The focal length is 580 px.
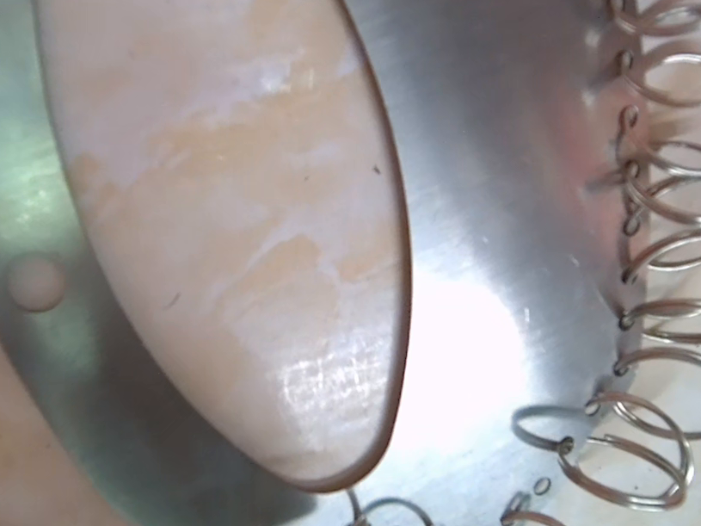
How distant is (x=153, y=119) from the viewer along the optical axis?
88mm

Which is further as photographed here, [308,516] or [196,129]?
[308,516]

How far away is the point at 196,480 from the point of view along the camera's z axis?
4.13 inches

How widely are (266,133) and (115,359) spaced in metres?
0.044

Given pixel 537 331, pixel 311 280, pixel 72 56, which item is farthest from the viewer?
pixel 537 331

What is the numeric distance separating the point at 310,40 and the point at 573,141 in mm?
55

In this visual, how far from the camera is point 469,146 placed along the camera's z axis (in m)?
0.109

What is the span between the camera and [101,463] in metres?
0.098

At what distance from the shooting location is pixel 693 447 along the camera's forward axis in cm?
14.9

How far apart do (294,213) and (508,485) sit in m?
0.076

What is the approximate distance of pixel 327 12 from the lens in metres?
0.094

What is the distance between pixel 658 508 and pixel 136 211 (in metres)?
0.138

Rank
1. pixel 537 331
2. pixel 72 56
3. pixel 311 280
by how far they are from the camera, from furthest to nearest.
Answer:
pixel 537 331
pixel 311 280
pixel 72 56

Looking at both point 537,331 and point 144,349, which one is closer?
point 144,349

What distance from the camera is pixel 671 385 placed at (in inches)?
5.58

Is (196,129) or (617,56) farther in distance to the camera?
(617,56)

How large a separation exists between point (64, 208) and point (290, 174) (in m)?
0.037

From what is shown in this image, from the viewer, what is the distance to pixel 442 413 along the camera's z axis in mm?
121

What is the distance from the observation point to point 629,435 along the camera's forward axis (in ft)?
0.463

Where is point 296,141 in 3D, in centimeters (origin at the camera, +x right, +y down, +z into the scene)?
(-1.0, -1.9, 9.7)

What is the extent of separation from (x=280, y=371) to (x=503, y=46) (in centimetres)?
6.8

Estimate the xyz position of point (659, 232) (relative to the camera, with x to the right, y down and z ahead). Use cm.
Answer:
(6.4, -0.6, 12.9)

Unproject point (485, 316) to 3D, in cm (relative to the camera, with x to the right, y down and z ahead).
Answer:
(2.6, 1.0, 11.9)
